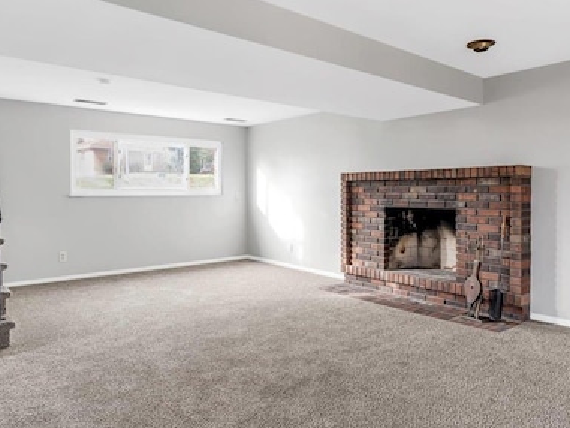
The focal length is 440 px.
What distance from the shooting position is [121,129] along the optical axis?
6212mm

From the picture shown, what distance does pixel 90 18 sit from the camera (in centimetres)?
231

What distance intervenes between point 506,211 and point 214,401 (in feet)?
9.62

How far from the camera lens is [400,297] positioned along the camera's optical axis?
4.77 meters

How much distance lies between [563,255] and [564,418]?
1868mm

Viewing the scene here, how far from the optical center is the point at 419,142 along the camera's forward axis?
474 centimetres

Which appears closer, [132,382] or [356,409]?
[356,409]

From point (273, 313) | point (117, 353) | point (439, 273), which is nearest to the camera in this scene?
point (117, 353)

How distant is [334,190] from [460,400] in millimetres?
3719

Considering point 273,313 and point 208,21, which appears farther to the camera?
point 273,313

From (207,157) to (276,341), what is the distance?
4274 millimetres

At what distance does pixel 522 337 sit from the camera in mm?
3391

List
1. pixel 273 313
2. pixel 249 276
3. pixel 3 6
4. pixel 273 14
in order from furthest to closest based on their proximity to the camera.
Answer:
pixel 249 276, pixel 273 313, pixel 273 14, pixel 3 6

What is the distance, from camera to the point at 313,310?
4.29 metres

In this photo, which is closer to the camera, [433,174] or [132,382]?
[132,382]

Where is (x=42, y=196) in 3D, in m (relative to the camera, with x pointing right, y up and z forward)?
(-2.92, 0.22, 5.65)

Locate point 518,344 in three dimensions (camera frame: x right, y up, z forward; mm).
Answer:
(1755, -979, 3231)

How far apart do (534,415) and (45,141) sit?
18.9 feet

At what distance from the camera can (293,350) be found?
3222mm

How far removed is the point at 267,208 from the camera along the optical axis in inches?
276

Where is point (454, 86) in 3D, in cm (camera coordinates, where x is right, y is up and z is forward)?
(150, 113, 378)

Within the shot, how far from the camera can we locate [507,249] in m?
3.87

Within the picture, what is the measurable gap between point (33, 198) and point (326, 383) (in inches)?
179
